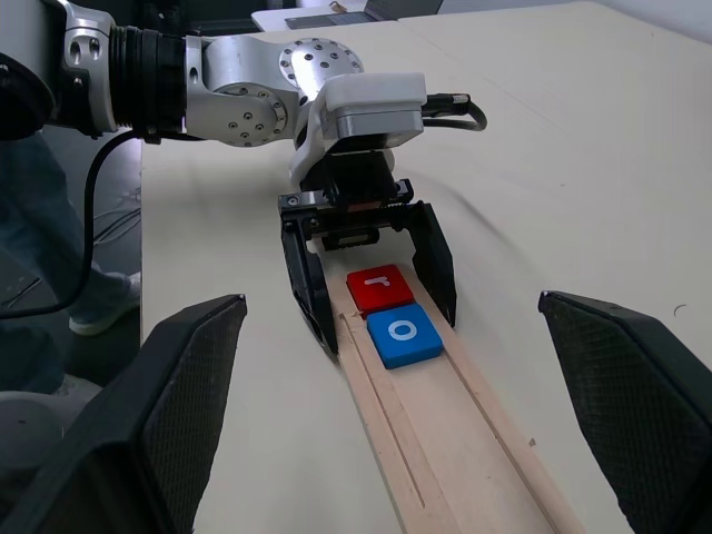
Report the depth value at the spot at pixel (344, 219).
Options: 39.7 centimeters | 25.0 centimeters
25.0 centimeters
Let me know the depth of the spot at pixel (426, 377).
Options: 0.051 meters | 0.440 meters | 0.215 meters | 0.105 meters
0.215 meters
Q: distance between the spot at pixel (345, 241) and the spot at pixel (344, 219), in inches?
0.7 inches
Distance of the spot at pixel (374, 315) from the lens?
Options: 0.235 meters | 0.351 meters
0.235 meters
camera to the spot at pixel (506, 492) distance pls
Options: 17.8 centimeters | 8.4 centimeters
17.8 centimeters
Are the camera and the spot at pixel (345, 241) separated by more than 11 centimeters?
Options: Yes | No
Yes
